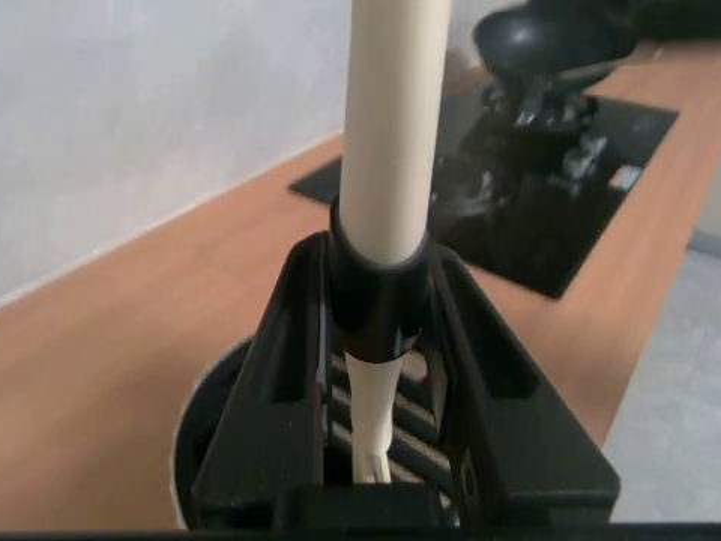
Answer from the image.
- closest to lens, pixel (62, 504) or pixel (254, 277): Pixel (62, 504)
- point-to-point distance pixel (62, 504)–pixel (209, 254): 34.5 cm
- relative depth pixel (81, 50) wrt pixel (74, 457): 14.2 cm
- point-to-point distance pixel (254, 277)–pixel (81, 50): 32.5 cm
